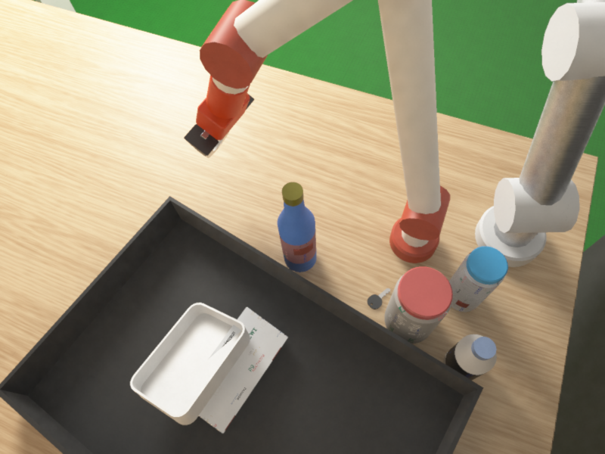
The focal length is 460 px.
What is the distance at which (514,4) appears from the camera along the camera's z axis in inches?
97.72

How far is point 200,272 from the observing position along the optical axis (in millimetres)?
834

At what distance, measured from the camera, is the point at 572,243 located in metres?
0.831

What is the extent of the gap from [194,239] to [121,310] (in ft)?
0.587

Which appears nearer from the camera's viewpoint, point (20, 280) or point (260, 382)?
point (260, 382)

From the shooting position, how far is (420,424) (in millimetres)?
702

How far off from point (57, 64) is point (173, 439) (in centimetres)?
90.3

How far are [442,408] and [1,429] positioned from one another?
69.8cm

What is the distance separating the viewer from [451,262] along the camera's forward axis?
0.824 m

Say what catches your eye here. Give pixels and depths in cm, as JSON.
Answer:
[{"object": "jar", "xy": [418, 303], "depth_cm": 63.8}, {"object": "box", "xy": [243, 369], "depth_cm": 70.7}, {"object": "bottle", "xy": [296, 230], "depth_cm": 69.3}, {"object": "key", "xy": [376, 300], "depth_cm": 79.5}]

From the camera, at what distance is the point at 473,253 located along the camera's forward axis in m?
0.673

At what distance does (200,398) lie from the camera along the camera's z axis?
0.638 m

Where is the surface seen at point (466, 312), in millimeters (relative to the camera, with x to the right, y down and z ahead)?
(279, 147, 781)

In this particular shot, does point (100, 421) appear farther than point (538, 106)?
No

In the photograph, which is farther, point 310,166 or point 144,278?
point 310,166

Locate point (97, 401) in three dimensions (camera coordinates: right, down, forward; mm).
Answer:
(-331, 281, 739)

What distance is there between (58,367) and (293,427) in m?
0.406

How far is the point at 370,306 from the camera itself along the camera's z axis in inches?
31.14
